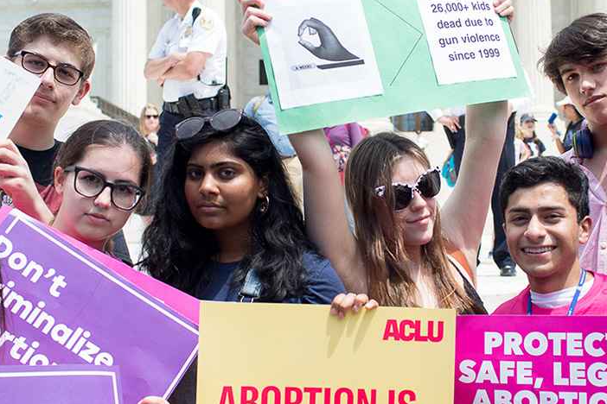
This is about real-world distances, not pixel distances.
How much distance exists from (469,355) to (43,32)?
2545 millimetres

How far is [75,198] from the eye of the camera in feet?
12.0

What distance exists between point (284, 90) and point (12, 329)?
136 centimetres

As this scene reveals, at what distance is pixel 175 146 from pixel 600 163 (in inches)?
85.9

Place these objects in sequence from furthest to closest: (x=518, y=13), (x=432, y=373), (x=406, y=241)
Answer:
(x=518, y=13) → (x=406, y=241) → (x=432, y=373)

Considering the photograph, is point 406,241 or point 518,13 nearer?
point 406,241

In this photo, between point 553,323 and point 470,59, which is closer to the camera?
point 553,323

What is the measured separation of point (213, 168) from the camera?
3.68 m

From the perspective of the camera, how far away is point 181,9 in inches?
413

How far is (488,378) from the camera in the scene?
11.1 feet

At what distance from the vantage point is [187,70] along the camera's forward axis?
1000 cm

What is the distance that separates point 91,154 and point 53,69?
0.92 meters

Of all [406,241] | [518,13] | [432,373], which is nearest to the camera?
[432,373]

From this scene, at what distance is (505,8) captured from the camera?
4.04 meters

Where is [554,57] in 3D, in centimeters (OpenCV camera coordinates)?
(126, -73, 463)

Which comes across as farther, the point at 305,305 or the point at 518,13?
the point at 518,13

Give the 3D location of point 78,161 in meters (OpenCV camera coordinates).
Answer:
(-0.88, -0.16, 3.70)

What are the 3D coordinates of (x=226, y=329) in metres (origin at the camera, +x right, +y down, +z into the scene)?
(-0.27, 0.45, 3.25)

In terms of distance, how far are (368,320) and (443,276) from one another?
0.64 meters

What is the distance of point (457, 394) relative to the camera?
11.3 ft

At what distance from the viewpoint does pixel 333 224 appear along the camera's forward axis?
3788 mm

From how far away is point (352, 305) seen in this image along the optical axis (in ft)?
10.7

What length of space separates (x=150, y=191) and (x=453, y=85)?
54.1 inches
